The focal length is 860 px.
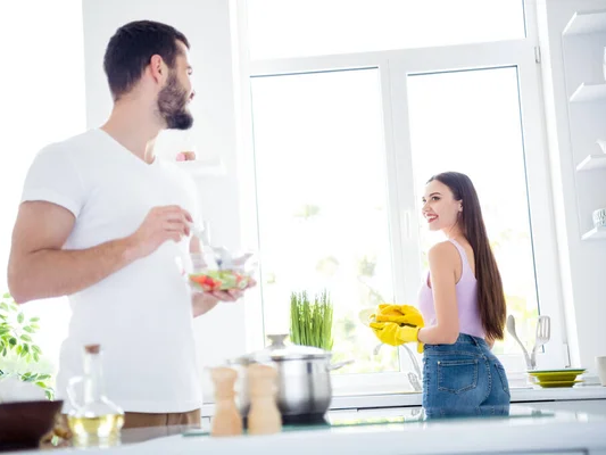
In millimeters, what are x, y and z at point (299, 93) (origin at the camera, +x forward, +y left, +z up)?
(4086, 16, 633)

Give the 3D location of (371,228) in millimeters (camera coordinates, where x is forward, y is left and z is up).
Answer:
(3955, -313, -3)

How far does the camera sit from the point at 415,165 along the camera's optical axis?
13.0 feet

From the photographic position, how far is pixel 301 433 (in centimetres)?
123

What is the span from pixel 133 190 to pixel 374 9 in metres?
2.56

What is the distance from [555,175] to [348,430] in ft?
9.24

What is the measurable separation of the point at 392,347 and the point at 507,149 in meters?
1.05

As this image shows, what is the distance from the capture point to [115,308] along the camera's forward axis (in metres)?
1.74

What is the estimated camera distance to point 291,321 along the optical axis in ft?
11.2

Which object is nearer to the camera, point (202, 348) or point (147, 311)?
point (147, 311)

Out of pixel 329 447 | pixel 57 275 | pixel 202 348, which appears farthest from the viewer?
pixel 202 348

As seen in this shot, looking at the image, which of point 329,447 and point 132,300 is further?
point 132,300

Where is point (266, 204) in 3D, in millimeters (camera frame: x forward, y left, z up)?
(4011, 169, 108)

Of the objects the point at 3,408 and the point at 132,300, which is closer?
the point at 3,408

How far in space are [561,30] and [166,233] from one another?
8.79 feet

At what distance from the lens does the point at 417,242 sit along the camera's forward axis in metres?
3.88

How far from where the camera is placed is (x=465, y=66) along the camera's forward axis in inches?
157

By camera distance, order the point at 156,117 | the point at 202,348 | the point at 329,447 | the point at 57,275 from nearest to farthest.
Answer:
1. the point at 329,447
2. the point at 57,275
3. the point at 156,117
4. the point at 202,348

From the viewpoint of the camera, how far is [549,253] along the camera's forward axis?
3.86m

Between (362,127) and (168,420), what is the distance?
2515 mm

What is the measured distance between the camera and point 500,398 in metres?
2.67

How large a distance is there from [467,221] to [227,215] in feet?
3.78

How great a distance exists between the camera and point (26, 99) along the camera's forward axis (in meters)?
3.98
